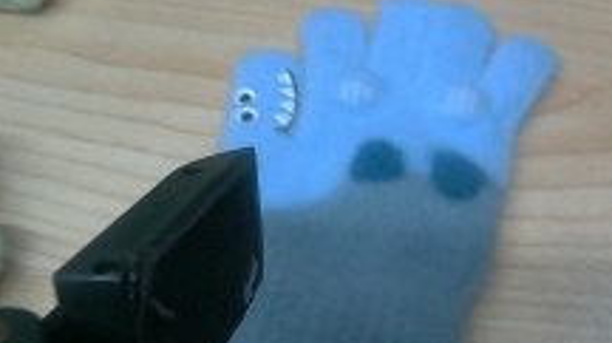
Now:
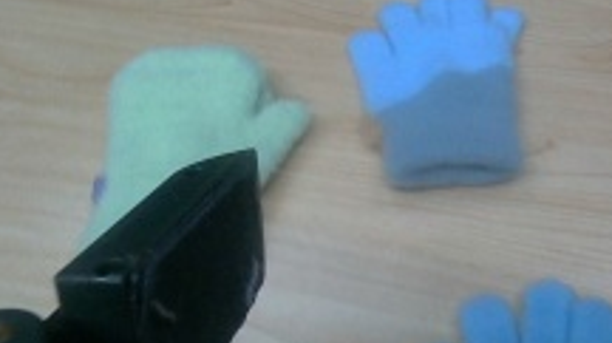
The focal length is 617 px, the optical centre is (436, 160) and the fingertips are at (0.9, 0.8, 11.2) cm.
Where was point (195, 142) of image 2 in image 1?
out of view
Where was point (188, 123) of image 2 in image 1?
out of view
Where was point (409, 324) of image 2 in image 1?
[245, 42]
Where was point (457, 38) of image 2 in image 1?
out of view
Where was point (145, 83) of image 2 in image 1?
out of view
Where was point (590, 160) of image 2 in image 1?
out of view
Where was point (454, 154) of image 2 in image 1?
out of view
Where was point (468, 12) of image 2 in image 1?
out of view
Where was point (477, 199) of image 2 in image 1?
out of view
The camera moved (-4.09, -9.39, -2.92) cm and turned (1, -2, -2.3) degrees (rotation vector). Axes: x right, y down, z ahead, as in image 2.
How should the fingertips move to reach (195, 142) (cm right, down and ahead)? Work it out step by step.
Same point in image 1: out of view, so can't triangulate
Estimated depth: about 24.9 cm
Right of the camera = (x - centre x) * depth / focal length = (195 - 436) * 24.9 / 617 = -9.7 cm
Down from the camera = (y - centre y) * depth / focal length = (142 - 160) * 24.9 / 617 = -0.7 cm
Offset = (right, down, depth) - fingertips = (-9.7, -0.7, 24.9) - (0.9, 0.8, 11.2) = (-10.6, -1.5, 13.7) cm
Between the fingers? no
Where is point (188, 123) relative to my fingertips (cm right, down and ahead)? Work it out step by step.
Same point in image 1: out of view, so can't triangulate
Estimated depth: about 25.4 cm
Right of the camera = (x - centre x) * depth / focal length = (188 - 436) * 25.4 / 617 = -10.2 cm
Down from the camera = (y - centre y) * depth / focal length = (123 - 160) * 25.4 / 617 = -1.5 cm
Offset = (right, down, depth) - fingertips = (-10.2, -1.5, 25.4) - (0.9, 0.8, 11.2) = (-11.1, -2.3, 14.2) cm
Between the fingers? no
